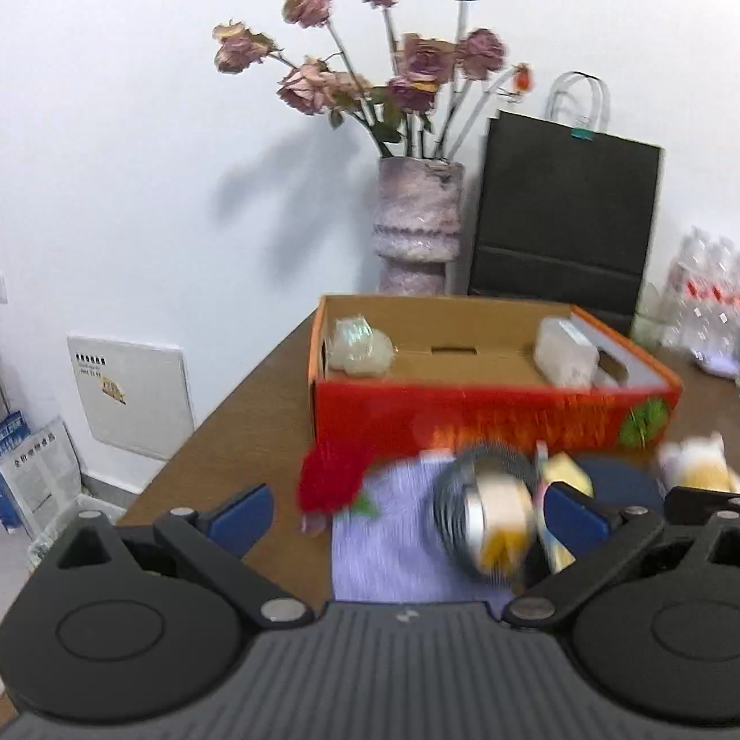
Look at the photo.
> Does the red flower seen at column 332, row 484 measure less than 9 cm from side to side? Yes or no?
yes
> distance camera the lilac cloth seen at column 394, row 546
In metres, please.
0.236 m
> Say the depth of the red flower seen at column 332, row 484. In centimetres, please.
25.0 cm
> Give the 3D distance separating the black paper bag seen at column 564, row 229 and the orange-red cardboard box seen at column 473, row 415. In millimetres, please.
374 mm
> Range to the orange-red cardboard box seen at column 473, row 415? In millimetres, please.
306 mm
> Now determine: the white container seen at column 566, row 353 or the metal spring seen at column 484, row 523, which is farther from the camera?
the white container
